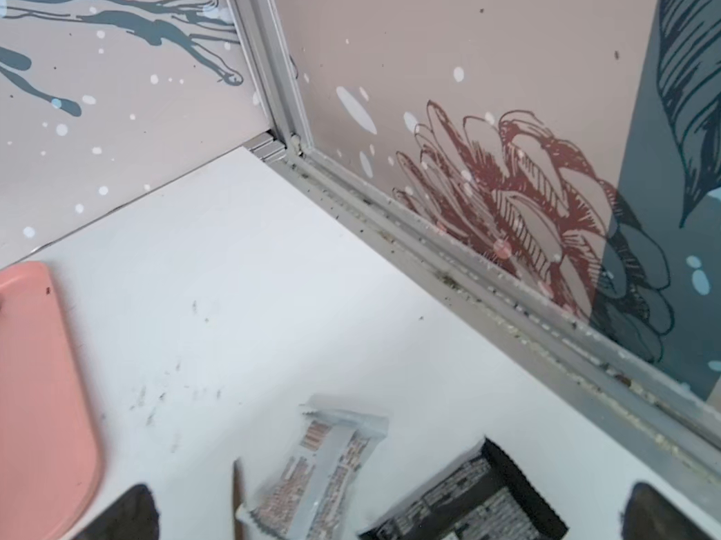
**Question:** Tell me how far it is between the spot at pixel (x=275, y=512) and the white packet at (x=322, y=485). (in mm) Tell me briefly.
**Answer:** Around 27 mm.

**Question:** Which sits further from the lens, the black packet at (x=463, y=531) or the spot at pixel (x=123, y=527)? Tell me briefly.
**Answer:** It would be the black packet at (x=463, y=531).

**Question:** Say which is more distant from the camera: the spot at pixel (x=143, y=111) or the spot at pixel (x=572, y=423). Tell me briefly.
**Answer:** The farther one is the spot at pixel (x=143, y=111).

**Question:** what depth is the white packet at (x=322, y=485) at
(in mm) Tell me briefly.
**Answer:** Approximately 252 mm.

